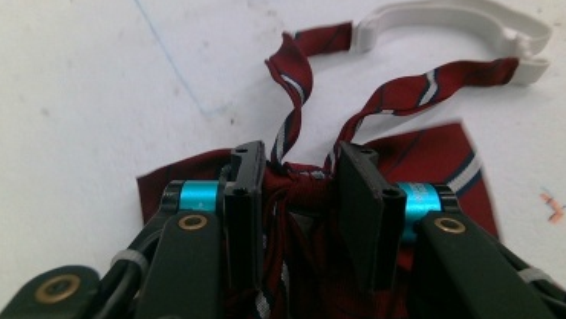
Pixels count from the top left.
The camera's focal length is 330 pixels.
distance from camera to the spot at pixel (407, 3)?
around 17.1 centimetres

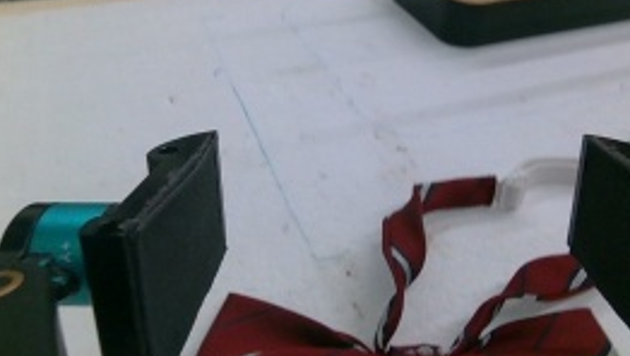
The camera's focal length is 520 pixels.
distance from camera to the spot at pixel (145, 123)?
around 25.8 centimetres

